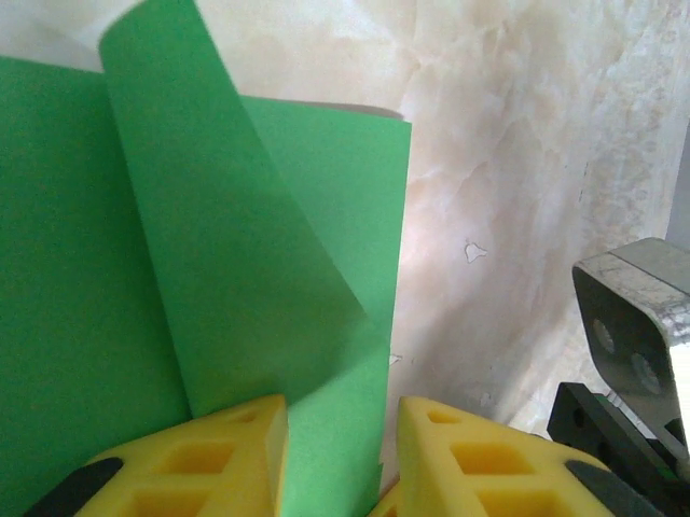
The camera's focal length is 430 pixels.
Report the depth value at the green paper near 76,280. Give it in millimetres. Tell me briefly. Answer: The z-distance from the camera to the green paper near 76,280 is 58 mm.
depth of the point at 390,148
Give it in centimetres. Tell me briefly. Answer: The point at 390,148 appears at a camera distance of 10.2 cm.
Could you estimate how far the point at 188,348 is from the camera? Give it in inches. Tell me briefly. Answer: The camera is separated from the point at 188,348 by 2.8 in.
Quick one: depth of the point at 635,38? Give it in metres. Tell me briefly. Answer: In camera coordinates, the point at 635,38 has a depth of 0.238 m.
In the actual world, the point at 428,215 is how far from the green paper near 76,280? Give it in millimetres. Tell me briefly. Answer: The distance separating the point at 428,215 and the green paper near 76,280 is roughly 93 mm.
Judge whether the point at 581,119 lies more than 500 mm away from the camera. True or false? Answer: false
